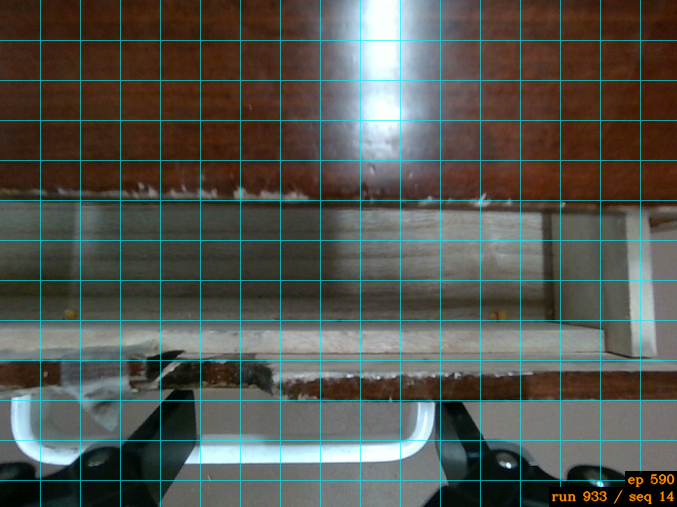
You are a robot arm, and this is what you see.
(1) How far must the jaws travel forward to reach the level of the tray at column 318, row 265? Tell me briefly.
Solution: 1.9cm from the fingertips.
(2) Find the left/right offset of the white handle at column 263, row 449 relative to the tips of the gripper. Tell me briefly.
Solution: 2.8cm left, more or less.
